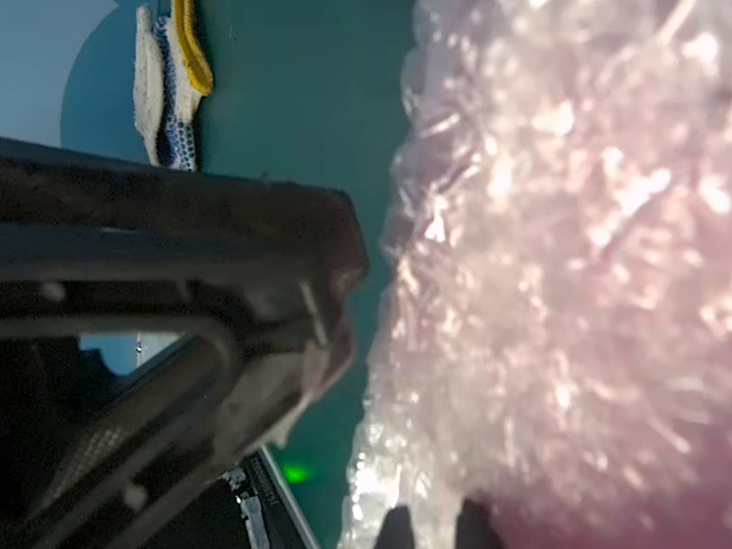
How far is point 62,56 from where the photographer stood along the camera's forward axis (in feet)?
1.635

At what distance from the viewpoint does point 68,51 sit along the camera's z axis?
49.8 cm

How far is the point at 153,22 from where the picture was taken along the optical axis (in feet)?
1.572

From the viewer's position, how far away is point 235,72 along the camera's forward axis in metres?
0.360

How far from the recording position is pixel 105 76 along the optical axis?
0.517 meters

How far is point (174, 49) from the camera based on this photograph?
41.8cm

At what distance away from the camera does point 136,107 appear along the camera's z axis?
509mm
